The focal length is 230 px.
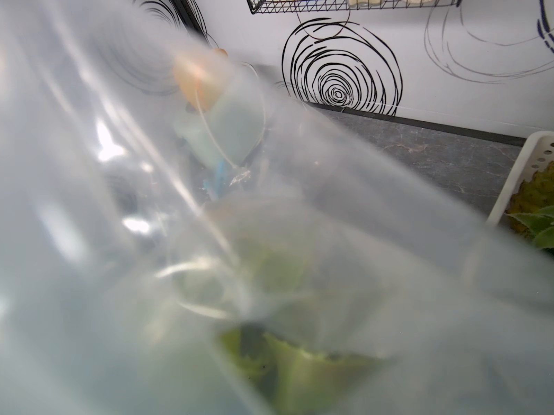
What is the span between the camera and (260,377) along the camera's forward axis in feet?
0.783

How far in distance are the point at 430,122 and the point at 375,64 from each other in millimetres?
170

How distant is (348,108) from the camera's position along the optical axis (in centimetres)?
62.4

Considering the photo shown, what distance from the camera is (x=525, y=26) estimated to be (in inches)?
13.70

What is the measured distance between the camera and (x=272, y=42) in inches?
23.33

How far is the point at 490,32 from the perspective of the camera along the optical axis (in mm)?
371

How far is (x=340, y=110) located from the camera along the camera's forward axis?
62.8 cm

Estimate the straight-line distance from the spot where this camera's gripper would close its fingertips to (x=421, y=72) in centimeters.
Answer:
55.5

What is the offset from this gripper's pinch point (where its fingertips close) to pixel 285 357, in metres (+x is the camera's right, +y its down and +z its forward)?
(0.011, 0.054, 0.079)

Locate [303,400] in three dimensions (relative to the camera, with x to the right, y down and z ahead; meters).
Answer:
(0.023, 0.160, 0.209)

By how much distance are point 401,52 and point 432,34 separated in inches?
2.19

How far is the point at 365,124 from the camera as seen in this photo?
1.844 ft

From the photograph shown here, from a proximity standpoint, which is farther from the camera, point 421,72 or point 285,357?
point 421,72

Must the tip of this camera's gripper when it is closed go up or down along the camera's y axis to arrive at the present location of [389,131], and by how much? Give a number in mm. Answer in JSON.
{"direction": "up", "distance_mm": 209}

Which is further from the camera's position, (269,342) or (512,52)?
(512,52)

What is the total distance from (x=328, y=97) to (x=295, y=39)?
0.522 ft

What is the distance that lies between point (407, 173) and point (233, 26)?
1.842 ft

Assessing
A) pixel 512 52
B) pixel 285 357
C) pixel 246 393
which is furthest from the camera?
pixel 512 52

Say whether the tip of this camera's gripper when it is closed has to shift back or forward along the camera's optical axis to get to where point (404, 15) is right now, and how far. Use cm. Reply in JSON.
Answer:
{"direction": "forward", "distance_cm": 31.4}

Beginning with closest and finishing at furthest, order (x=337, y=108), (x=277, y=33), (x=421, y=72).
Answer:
1. (x=421, y=72)
2. (x=277, y=33)
3. (x=337, y=108)

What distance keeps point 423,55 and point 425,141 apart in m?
0.149

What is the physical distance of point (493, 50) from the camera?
15.22 inches

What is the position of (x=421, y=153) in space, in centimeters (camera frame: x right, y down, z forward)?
(29.1, -10.3, 48.7)

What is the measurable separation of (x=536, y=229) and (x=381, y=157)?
0.290 metres

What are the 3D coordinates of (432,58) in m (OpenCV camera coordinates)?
(0.282, -0.254, 0.440)

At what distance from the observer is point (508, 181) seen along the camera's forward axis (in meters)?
0.342

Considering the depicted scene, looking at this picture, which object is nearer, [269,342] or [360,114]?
[269,342]
